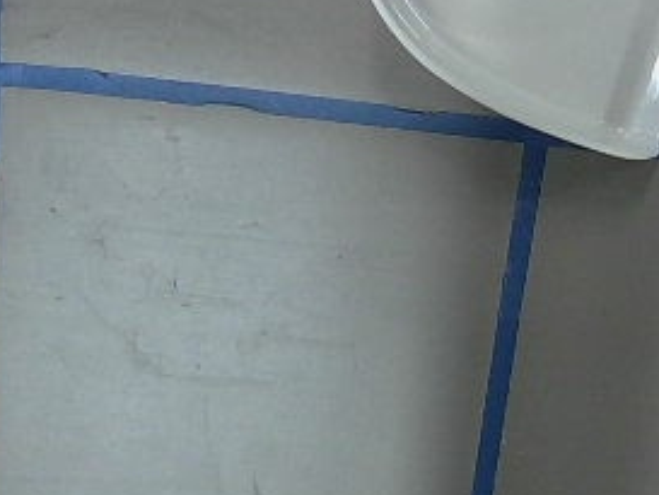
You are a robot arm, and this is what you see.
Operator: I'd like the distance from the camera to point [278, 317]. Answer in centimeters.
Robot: 50.8
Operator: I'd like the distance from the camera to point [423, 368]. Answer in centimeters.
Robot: 50.9
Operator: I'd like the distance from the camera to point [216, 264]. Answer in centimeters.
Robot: 50.4
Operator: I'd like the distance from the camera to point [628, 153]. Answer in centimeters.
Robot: 47.2
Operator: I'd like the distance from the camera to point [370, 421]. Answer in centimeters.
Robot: 51.5
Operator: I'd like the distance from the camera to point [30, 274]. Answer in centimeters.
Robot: 50.9
